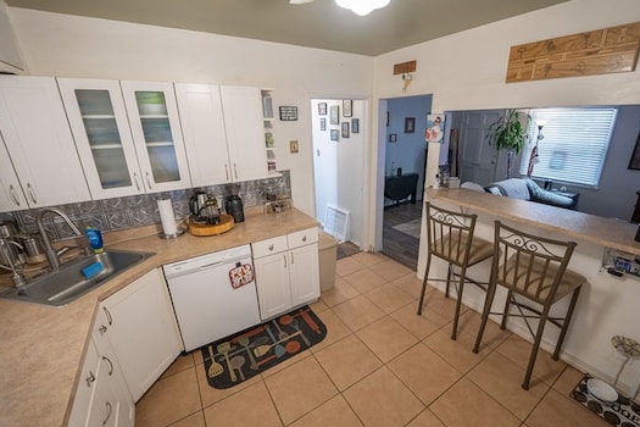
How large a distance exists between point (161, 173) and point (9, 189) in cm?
76

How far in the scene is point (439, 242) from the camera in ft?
7.62

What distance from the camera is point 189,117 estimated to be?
2.11 metres

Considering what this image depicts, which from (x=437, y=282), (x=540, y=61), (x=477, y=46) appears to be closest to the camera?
(x=540, y=61)

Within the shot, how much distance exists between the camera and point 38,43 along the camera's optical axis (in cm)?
193

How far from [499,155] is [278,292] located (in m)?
4.86

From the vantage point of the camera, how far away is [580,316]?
179cm

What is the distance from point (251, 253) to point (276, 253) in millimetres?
210

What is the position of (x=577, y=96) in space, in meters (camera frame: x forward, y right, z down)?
(1.62, 1.69, -0.76)

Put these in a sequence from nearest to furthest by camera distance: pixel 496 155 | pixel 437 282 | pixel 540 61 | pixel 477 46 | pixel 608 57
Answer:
pixel 608 57 < pixel 540 61 < pixel 477 46 < pixel 437 282 < pixel 496 155

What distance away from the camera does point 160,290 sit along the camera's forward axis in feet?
6.46

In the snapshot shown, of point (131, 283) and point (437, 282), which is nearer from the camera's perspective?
point (131, 283)

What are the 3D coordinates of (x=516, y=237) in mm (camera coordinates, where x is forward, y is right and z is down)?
(2003, 1559, 190)

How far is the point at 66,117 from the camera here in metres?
1.80

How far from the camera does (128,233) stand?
90.1 inches

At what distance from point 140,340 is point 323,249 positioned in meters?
1.57

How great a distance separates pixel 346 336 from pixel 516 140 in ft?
12.6

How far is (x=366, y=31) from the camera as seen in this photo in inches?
87.1

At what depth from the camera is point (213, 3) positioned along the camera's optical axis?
5.77 ft

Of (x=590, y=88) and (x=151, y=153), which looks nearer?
(x=590, y=88)

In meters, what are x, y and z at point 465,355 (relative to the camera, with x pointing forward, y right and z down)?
(2.04, 1.16, 1.12)

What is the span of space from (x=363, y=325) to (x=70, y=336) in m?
1.95

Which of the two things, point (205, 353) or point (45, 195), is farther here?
point (205, 353)
